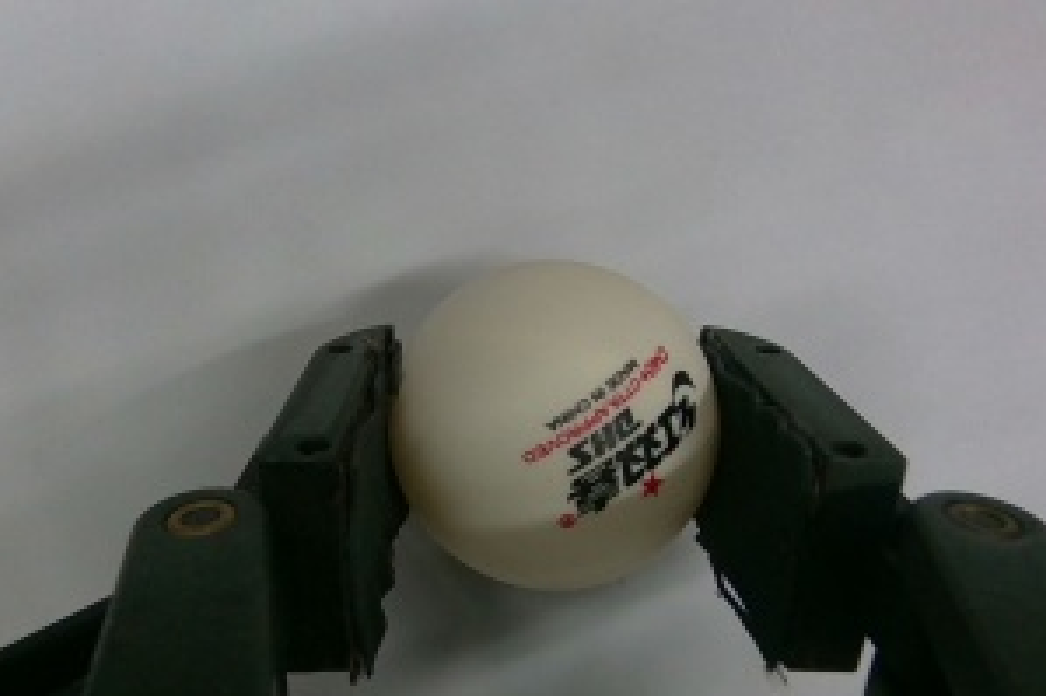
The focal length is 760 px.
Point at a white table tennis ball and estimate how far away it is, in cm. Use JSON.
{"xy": [554, 407], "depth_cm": 6.8}
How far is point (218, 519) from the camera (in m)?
0.07
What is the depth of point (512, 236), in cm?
11.8
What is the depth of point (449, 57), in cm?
12.2
